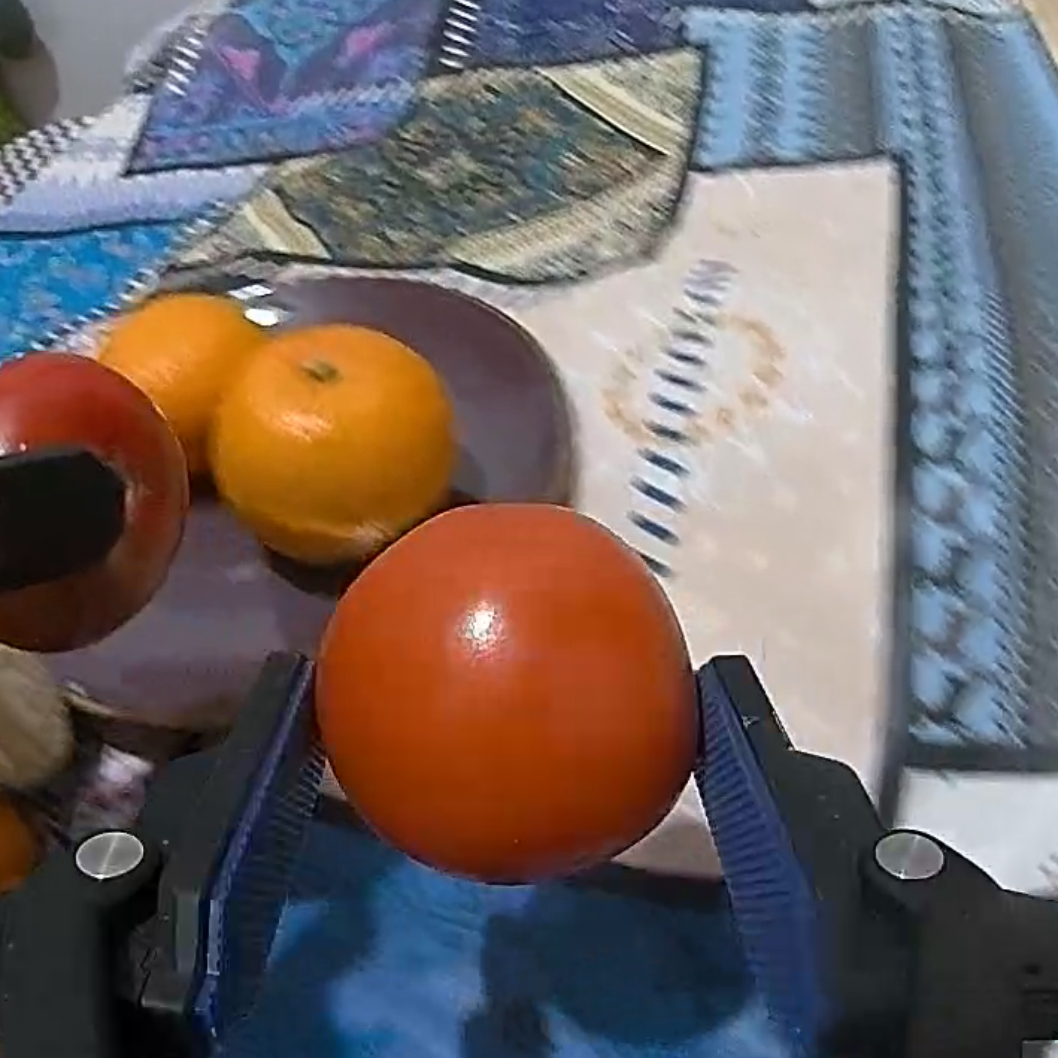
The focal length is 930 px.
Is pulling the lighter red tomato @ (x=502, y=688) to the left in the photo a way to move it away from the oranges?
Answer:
no
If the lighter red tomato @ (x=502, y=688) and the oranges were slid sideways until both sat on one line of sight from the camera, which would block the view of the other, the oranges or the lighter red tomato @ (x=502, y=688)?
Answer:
the lighter red tomato
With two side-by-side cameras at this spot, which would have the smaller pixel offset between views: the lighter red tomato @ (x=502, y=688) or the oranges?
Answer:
the oranges
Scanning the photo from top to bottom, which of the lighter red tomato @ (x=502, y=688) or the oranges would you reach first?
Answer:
the oranges
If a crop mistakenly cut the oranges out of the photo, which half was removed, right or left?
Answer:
left
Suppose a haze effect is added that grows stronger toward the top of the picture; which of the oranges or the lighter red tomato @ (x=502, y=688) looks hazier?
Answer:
the oranges
